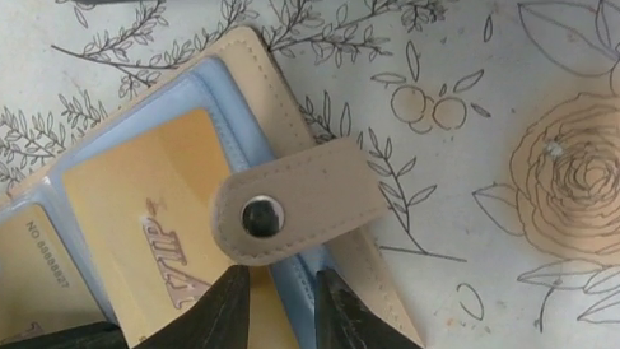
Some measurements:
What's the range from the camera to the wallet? Approximately 155 mm
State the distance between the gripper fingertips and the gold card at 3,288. Approximately 102 mm
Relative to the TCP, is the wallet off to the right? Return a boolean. False
